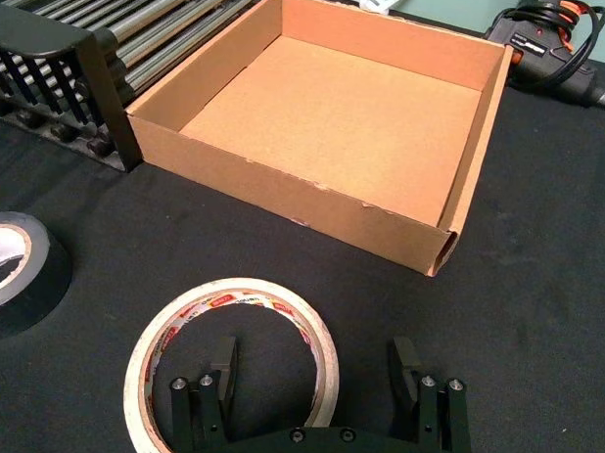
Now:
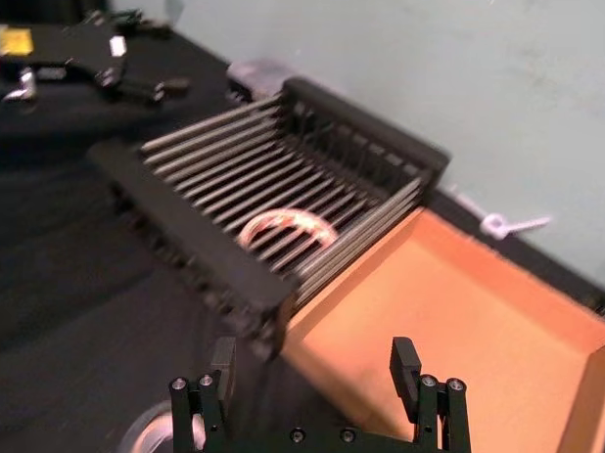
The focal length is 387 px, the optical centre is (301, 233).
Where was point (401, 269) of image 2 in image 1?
[274, 62]
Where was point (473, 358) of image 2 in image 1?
[363, 117]
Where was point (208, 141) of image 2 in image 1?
out of view
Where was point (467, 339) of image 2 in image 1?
[355, 104]
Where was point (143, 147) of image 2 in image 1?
out of view
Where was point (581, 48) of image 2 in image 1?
out of view
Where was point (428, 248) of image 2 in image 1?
[302, 38]
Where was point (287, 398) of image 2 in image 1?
[156, 198]
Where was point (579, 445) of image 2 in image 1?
[472, 146]
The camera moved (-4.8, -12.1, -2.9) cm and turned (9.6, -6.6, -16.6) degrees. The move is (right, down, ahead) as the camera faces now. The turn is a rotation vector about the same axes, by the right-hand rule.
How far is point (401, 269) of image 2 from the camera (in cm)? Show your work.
Same point in image 1: (274, 62)
Lens distortion: small
Without the rotation = (274, 62) rotated by (-9.6, 6.6, 16.6) degrees = (357, 139)
Shift in y = 139 - 269 = -130 px
Pixels from centre = 139 - 233 = -94 px
Depth = (focal length * move down - pixels from centre * move ahead) / shift = (387 * (-12.1) - (-94) * (-2.9)) / (-130) = (-4682.7 - 272.6) / (-130) = -4955.3 / (-130) = 38.1 cm
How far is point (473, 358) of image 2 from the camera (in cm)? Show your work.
Same point in image 1: (363, 117)
Lens distortion: small
Without the rotation = (363, 117) rotated by (-9.6, 6.6, 16.6) degrees = (428, 210)
Shift in y = 210 - 358 = -148 px
Pixels from centre = 210 - 233 = -23 px
Depth = (focal length * move down - pixels from centre * move ahead) / shift = (387 * (-12.1) - (-23) * (-2.9)) / (-148) = (-4682.7 - 66.7) / (-148) = -4749.4 / (-148) = 32.1 cm
